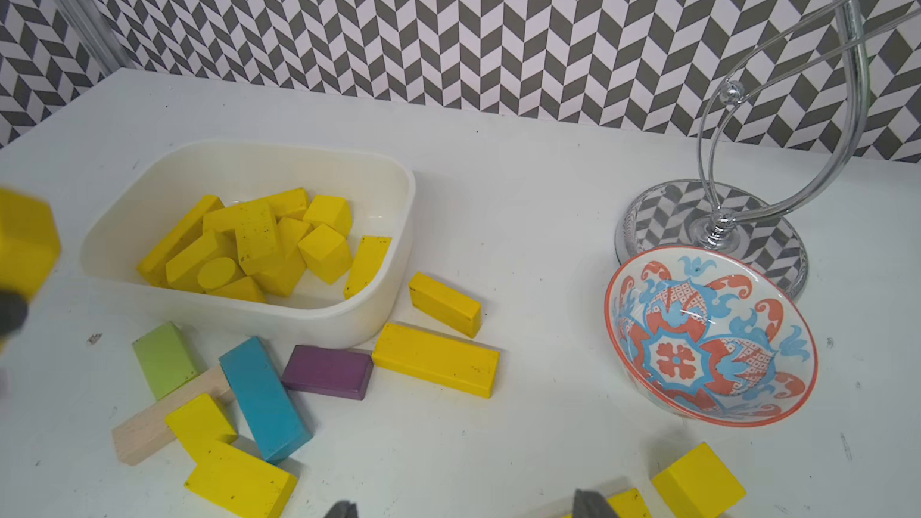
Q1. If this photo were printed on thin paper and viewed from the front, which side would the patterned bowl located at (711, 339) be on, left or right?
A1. right

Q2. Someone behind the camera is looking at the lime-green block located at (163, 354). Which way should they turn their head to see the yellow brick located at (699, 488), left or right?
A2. right

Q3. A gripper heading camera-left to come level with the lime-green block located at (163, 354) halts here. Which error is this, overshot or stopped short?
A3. stopped short

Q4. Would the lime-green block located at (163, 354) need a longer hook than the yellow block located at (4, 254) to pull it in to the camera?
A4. yes

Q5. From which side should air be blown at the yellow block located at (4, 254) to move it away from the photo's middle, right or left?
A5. right

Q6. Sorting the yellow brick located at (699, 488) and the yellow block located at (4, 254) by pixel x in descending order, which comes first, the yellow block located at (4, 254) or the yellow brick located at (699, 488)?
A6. the yellow brick

